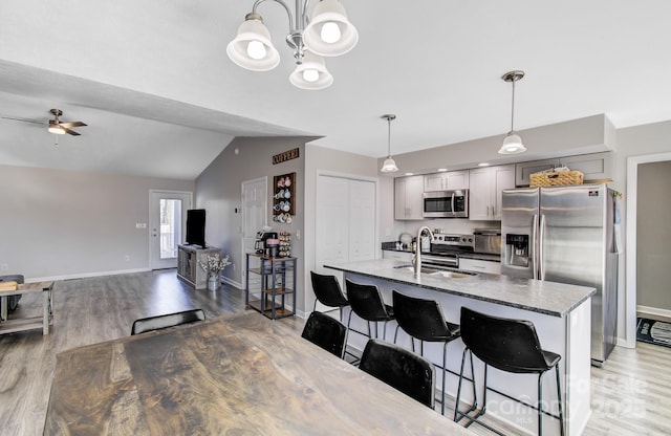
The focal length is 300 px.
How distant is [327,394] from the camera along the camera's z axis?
1137mm

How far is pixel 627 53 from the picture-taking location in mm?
2018

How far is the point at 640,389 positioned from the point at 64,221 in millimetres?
9639

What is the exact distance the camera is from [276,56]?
4.75ft

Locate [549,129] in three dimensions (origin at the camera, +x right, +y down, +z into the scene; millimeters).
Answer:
(2386, -986, 3381)

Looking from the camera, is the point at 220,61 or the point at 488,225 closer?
the point at 220,61

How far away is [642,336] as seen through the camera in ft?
12.2

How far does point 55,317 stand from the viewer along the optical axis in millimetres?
4254

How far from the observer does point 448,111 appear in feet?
10.2

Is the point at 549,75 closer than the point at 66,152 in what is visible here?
Yes

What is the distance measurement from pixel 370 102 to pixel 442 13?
1.28 meters

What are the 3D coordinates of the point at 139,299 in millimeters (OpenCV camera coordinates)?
(-3383, 1406, 5258)

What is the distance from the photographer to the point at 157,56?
2.21 meters

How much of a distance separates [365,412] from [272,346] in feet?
2.16

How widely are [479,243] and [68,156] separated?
7.90 metres

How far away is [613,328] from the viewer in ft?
11.0

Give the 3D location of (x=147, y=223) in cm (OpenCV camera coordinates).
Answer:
(-482, 15, 778)

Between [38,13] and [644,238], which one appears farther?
[644,238]

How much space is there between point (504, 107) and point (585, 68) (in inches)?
29.5

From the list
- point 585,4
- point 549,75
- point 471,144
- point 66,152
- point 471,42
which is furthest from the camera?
point 66,152

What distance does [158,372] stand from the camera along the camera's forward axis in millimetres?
1284

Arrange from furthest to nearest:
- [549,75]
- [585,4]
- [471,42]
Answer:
[549,75] > [471,42] > [585,4]

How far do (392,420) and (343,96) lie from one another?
2.59m
